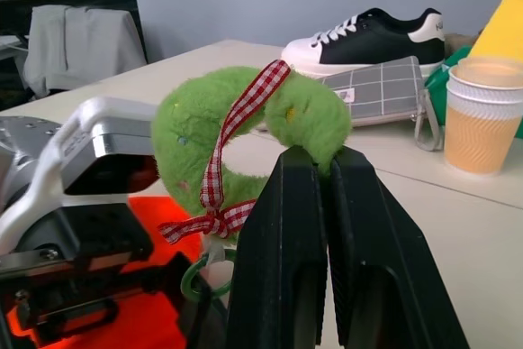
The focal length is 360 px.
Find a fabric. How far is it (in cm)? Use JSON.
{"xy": [75, 42], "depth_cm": 115.6}
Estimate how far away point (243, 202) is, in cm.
10.1
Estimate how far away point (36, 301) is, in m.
0.146
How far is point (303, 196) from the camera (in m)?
0.069
